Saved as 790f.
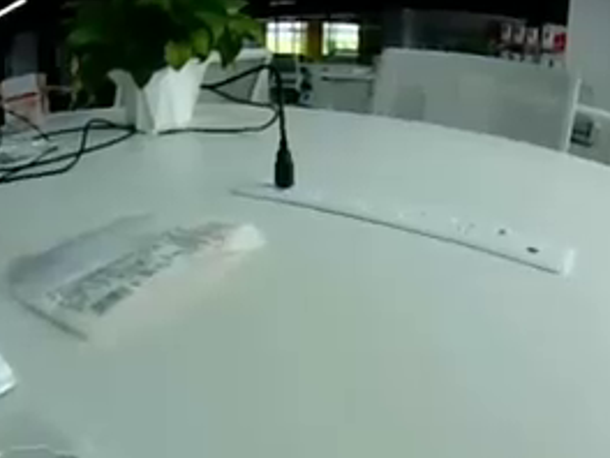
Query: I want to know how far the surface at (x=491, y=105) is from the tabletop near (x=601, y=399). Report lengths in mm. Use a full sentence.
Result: Going straight from the surface at (x=491, y=105) to the tabletop near (x=601, y=399) covers 868 mm.
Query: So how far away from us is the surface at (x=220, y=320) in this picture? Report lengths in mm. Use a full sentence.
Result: The image puts the surface at (x=220, y=320) at a depth of 240 mm.
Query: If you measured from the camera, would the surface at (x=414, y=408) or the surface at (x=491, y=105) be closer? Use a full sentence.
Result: Of the surface at (x=414, y=408) and the surface at (x=491, y=105), the one in front from the camera's view is the surface at (x=414, y=408).
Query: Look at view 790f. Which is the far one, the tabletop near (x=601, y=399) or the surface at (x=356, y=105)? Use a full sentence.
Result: Ranking the tabletop near (x=601, y=399) and the surface at (x=356, y=105) by depth, the farther comes out as the surface at (x=356, y=105).
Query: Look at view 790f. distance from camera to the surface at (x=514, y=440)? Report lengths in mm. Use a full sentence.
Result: Relative to the camera, the surface at (x=514, y=440) sits at a depth of 159 mm.
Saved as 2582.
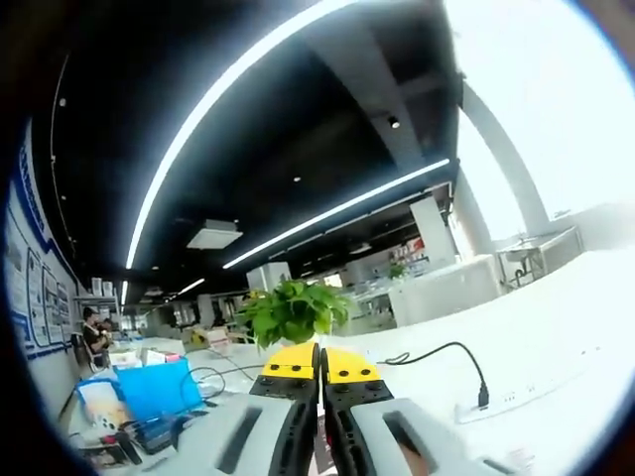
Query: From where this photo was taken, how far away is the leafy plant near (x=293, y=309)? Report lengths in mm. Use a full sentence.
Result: In camera coordinates, the leafy plant near (x=293, y=309) has a depth of 591 mm.
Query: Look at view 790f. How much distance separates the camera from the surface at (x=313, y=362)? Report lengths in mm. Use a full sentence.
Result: From the look of it, the surface at (x=313, y=362) is 206 mm from the camera.
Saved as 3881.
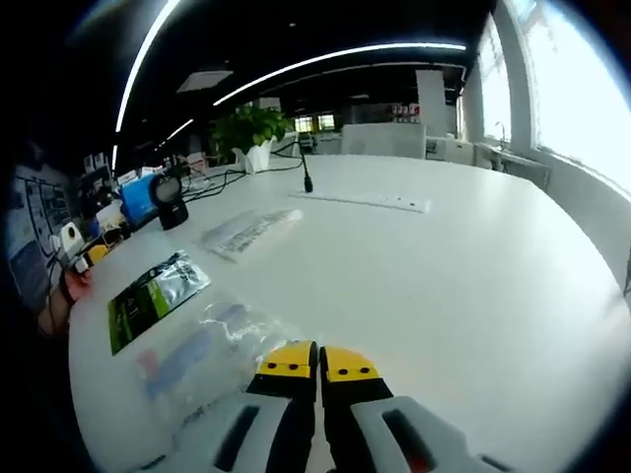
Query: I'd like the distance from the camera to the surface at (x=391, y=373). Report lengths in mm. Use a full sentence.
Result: The surface at (x=391, y=373) sits 115 mm from the camera.
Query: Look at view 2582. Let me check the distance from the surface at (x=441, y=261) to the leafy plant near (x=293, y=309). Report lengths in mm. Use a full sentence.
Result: Going straight from the surface at (x=441, y=261) to the leafy plant near (x=293, y=309) covers 4841 mm.
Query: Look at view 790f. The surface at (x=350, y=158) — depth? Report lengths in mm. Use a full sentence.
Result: The depth of the surface at (x=350, y=158) is 594 mm.
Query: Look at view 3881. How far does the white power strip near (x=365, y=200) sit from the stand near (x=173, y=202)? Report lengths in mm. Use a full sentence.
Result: A straight line from the stand near (x=173, y=202) to the white power strip near (x=365, y=200) would be 436 mm long.
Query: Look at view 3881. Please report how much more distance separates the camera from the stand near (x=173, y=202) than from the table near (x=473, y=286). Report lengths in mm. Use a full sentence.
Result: With the table near (x=473, y=286) set to zero depth, the stand near (x=173, y=202) sits at 219 mm.
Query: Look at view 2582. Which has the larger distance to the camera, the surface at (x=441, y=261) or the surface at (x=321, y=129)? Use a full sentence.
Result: As for the surface at (x=441, y=261) and the surface at (x=321, y=129), the farther away is the surface at (x=441, y=261).
